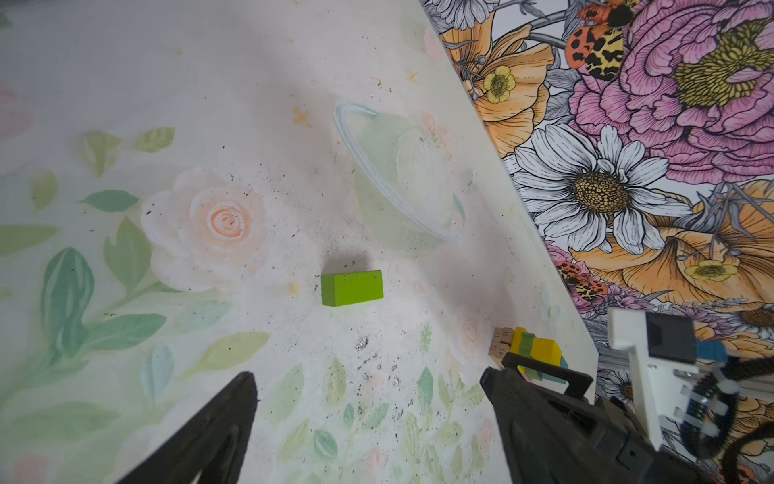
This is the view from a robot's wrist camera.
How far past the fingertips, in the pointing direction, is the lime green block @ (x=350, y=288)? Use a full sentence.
The along-axis distance from the fingertips to the lime green block @ (x=350, y=288) works out to 16 cm.
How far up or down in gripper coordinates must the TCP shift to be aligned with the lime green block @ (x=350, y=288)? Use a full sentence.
For the arm to point straight at the lime green block @ (x=350, y=288), its up/down shift in the tool frame is 8 cm down.
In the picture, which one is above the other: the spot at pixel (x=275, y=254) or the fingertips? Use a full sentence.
In the picture, the spot at pixel (x=275, y=254) is above the fingertips.
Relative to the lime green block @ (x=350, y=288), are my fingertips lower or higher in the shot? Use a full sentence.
The fingertips are lower in the shot.
